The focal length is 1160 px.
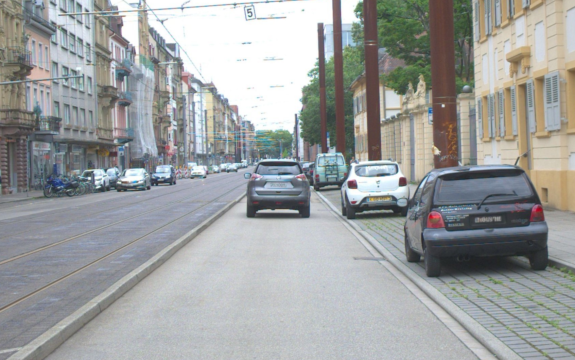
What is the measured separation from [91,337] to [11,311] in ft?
5.99

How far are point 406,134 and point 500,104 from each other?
37.4 m

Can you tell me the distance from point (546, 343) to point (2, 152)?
60.0m

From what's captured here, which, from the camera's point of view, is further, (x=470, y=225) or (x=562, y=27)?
(x=562, y=27)

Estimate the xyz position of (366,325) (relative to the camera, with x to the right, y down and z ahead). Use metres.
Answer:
(0.74, 1.35, 10.90)

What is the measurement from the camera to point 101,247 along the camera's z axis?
20.3 m

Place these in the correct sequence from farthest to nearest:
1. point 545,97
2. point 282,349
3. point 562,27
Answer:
point 545,97
point 562,27
point 282,349

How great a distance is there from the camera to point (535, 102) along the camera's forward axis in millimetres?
31118

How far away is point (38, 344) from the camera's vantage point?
9.09 metres

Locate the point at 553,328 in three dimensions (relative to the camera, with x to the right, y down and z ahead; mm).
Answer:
(2334, 1290, 10207)

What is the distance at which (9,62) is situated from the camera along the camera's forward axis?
2699 inches

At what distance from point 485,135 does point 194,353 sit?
1212 inches

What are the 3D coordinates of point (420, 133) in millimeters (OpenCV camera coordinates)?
(7540, -2595, 65886)

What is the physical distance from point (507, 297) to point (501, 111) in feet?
78.6

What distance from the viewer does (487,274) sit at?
15346 millimetres

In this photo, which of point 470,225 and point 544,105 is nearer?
point 470,225

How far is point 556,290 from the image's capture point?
1311 centimetres

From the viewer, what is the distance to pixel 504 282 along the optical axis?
14.1 metres

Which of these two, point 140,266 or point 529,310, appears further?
point 140,266

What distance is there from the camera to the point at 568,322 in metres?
10.7

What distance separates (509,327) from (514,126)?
76.0ft

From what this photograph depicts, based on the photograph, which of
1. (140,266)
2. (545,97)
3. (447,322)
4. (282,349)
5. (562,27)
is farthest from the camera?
(545,97)

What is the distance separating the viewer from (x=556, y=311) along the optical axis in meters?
11.3
